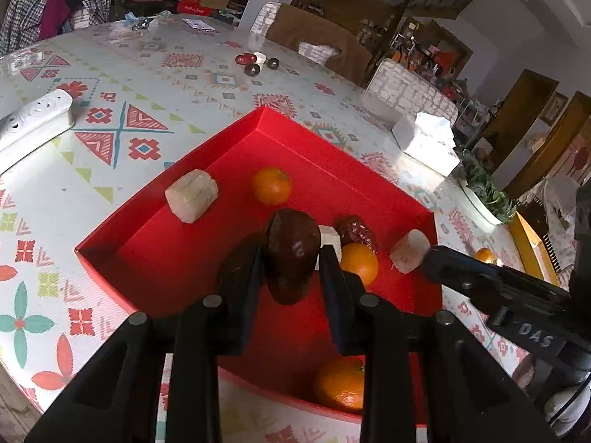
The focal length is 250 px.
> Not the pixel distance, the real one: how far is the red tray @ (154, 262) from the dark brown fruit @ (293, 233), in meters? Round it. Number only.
0.09
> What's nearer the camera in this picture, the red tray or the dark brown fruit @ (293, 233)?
dark brown fruit
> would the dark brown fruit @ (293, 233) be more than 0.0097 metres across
yes
